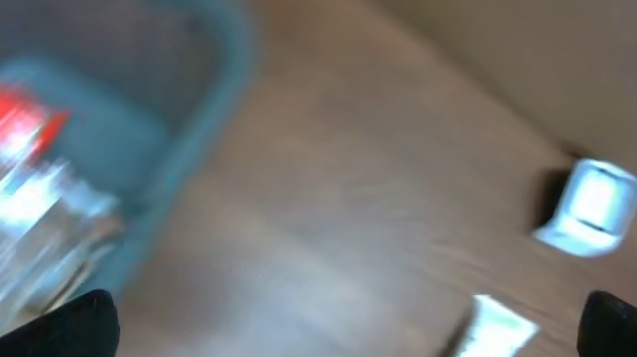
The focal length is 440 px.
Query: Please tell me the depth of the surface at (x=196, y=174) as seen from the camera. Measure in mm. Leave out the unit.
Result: 539
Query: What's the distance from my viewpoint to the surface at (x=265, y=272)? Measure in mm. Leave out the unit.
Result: 532
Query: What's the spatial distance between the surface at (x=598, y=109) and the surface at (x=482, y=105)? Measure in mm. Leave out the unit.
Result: 163
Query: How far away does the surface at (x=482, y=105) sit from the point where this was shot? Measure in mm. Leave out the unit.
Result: 676
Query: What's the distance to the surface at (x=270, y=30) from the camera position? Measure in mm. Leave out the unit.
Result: 614
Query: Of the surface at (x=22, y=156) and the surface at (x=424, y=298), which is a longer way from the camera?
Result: surface at (x=424, y=298)
